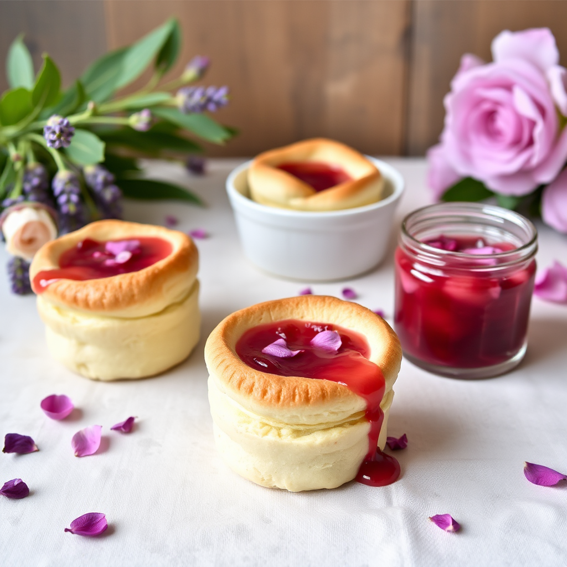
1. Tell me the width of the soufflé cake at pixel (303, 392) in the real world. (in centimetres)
around 8.3 cm
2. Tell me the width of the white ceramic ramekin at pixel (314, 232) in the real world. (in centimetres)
around 8.1 cm
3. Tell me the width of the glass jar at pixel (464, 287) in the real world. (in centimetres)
around 6.2 cm
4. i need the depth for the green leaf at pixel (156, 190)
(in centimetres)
around 63.5 cm
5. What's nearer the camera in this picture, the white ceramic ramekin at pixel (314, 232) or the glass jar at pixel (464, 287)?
the glass jar
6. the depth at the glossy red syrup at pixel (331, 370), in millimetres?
around 396 mm
